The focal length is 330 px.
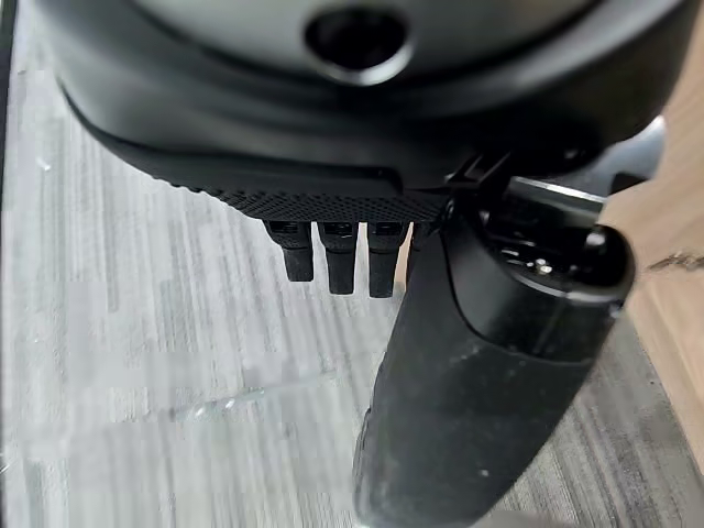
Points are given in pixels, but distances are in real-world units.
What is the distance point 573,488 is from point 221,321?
0.64 metres

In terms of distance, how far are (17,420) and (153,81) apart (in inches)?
35.15

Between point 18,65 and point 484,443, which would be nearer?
point 484,443

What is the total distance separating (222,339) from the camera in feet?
2.03

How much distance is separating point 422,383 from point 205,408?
639 millimetres

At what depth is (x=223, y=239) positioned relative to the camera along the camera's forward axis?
0.67 m

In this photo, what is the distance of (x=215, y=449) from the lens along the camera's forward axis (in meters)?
0.57

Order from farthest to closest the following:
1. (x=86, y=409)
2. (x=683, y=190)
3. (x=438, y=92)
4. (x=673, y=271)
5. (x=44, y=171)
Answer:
(x=44, y=171), (x=86, y=409), (x=673, y=271), (x=683, y=190), (x=438, y=92)

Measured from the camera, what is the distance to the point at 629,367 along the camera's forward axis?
542 mm

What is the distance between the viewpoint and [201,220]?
686mm

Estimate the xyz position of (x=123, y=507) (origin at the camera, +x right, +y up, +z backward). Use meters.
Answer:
(-0.410, -0.387, -0.560)

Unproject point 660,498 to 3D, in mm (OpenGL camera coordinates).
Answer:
(438, -331, -494)

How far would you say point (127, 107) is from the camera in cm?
4.8

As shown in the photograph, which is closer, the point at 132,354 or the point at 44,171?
the point at 132,354

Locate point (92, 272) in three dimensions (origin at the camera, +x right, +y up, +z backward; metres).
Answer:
(-0.553, 0.010, -0.676)

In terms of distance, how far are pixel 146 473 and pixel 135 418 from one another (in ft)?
0.31

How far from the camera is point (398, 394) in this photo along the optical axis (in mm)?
71

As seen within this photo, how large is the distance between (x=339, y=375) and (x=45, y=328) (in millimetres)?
589

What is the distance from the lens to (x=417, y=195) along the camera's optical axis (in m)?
0.07

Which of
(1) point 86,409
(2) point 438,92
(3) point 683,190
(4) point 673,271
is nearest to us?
(2) point 438,92

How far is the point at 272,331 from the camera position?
0.61 m

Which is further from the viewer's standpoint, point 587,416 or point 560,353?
point 587,416

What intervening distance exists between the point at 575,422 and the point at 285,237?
59.4 centimetres
